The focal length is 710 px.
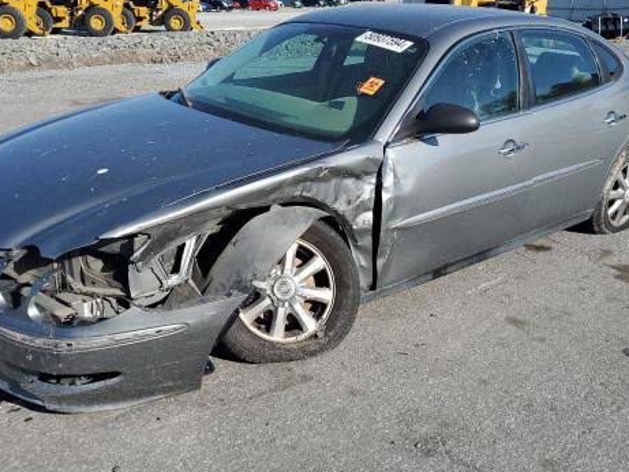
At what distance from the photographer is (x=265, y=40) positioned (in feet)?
14.8

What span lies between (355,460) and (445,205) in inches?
57.8

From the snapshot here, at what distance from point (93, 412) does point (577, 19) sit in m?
37.6

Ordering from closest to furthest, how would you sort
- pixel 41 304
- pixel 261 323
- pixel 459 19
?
1. pixel 41 304
2. pixel 261 323
3. pixel 459 19

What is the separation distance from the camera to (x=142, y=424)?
2.84 meters

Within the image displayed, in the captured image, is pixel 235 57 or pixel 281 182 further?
pixel 235 57

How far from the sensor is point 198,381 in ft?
9.50

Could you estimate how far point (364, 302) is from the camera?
139 inches

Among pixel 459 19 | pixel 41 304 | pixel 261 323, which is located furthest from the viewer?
pixel 459 19

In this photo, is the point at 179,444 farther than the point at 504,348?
No

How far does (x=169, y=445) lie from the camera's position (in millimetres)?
2728

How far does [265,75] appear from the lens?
13.8 feet

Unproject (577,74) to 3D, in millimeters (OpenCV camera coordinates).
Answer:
(1667, -1025, 4532)

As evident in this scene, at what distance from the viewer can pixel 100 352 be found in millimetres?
2626

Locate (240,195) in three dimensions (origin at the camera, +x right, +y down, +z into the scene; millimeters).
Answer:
(-305, -167, 2942)

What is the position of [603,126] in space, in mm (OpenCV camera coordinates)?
(1852, -705, 4600)

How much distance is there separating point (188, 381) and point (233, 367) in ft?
1.38

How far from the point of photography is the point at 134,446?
2.71 m

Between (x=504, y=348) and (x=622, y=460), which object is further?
(x=504, y=348)

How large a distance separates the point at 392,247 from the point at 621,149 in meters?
2.25

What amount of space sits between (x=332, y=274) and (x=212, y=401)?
79cm

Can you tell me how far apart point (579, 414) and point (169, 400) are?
172 cm

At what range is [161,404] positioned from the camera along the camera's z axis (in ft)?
9.75
